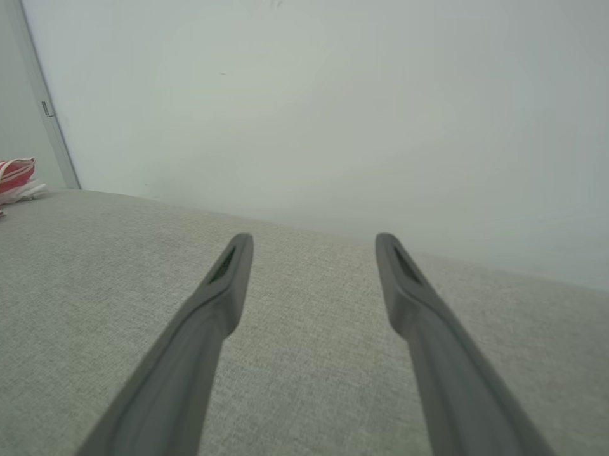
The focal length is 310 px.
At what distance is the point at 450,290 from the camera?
0.23m

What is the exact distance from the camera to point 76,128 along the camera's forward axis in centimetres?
75.2

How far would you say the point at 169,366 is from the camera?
6.4 centimetres

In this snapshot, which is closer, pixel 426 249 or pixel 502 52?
pixel 502 52

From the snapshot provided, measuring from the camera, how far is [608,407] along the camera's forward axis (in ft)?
0.44

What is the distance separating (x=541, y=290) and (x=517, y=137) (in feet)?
0.74

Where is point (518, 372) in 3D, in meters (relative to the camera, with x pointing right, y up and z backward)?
(0.112, -0.076, -0.156)

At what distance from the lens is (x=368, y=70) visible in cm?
41.2

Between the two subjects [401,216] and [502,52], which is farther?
[401,216]

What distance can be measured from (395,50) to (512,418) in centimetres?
43.3

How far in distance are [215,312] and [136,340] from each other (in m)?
0.14

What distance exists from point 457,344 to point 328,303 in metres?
0.15

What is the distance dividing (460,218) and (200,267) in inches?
14.20

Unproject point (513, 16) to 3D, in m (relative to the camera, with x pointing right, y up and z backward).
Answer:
(0.231, 0.234, -0.322)

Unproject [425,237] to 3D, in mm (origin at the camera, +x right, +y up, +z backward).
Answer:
(186, -14, -469)

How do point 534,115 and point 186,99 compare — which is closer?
point 534,115

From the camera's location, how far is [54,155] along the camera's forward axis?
774mm

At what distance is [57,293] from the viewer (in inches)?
8.84

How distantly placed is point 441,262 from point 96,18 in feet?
2.48

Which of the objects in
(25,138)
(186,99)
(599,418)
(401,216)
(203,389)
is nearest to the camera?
(203,389)

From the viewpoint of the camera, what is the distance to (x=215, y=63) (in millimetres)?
511

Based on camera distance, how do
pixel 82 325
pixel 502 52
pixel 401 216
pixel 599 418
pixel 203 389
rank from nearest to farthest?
1. pixel 203 389
2. pixel 599 418
3. pixel 82 325
4. pixel 502 52
5. pixel 401 216

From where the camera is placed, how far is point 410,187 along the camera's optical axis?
44.8 centimetres
